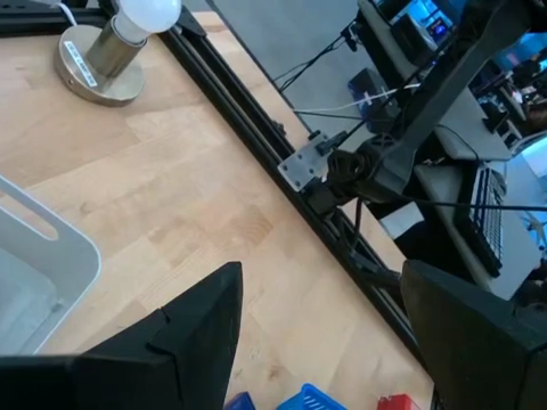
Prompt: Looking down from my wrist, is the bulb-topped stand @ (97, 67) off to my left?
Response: Yes.

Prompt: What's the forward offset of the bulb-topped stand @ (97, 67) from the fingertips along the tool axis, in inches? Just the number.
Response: 13.6

